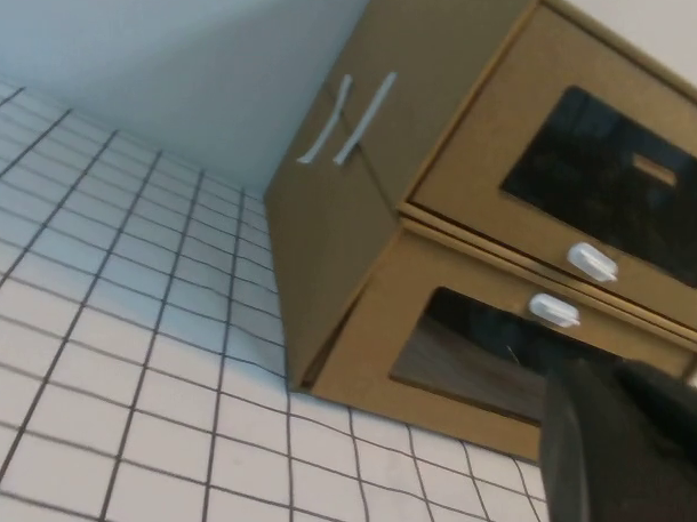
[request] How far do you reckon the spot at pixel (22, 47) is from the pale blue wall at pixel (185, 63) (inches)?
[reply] ~6.2in
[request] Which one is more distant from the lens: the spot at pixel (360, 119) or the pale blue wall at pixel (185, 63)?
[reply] the pale blue wall at pixel (185, 63)
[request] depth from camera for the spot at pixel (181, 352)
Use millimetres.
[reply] ~450mm
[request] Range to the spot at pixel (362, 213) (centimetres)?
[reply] ~48.0cm
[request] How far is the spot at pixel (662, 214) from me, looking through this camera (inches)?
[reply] ~18.1in
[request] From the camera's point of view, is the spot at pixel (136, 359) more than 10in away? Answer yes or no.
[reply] yes
